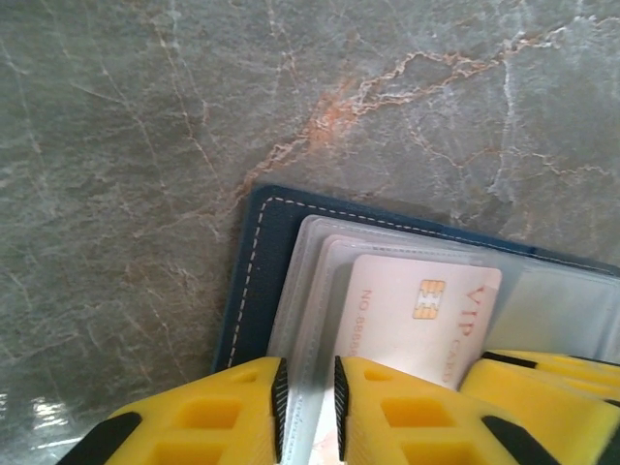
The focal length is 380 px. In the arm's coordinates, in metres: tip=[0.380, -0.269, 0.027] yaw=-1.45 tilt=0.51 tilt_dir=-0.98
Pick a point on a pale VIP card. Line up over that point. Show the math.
Pale VIP card: at (417, 310)
Going straight down, the gripper lands at: (305, 368)
Offset right in the picture ≈ 0.034 m
Offset up in the picture ≈ 0.009 m
Picture right, in the arm's axes = (cos(yaw), sin(yaw)) = (cos(-1.45), sin(-1.45)) = (0.121, -0.993)
Picture up, in the arm's axes = (-sin(yaw), cos(yaw)) = (0.993, 0.121)
Move = offset right × picture right + offset up × picture up = 0.034 × (0.121, -0.993) + 0.009 × (0.993, 0.121) = (0.013, -0.033) m
Target = tip + move = (0.380, -0.269) + (0.013, -0.033) = (0.393, -0.302) m
Distance to move = √(0.013² + (-0.033)²) = 0.035 m
Already lined up (within 0.02 m)? 0.035 ≥ 0.02, so no
